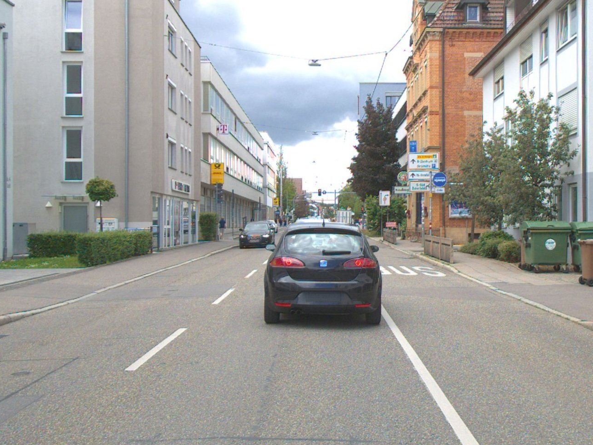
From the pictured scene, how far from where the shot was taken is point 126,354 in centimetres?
875

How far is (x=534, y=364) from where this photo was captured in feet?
25.9

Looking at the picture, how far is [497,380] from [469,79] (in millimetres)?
36091

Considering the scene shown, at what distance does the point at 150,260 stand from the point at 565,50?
52.7 ft

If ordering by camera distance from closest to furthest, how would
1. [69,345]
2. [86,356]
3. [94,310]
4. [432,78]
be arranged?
[86,356]
[69,345]
[94,310]
[432,78]

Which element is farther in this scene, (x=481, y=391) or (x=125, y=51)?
(x=125, y=51)

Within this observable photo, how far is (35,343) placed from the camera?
9971 mm

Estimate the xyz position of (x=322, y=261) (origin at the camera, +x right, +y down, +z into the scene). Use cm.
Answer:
(36, 51, 1009)

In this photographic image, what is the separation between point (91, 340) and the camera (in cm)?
988

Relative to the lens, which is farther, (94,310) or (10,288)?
(10,288)

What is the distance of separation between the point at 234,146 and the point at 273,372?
69.7m

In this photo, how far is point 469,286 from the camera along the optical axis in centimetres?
1739

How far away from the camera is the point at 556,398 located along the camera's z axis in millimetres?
6395

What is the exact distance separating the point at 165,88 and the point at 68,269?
1594 centimetres

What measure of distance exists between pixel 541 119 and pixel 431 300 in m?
10.5

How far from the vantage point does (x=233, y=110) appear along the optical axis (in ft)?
249

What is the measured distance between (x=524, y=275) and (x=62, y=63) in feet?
75.4

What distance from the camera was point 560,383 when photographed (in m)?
6.96

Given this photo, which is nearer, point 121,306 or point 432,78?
point 121,306

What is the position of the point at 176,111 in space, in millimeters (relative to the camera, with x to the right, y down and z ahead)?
(-6232, -5491, 38957)

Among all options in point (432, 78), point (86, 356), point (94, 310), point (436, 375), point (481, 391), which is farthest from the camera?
point (432, 78)

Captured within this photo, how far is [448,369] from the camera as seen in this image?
7559 mm

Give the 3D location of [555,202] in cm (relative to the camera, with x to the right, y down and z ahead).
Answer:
(834, -61, 2340)
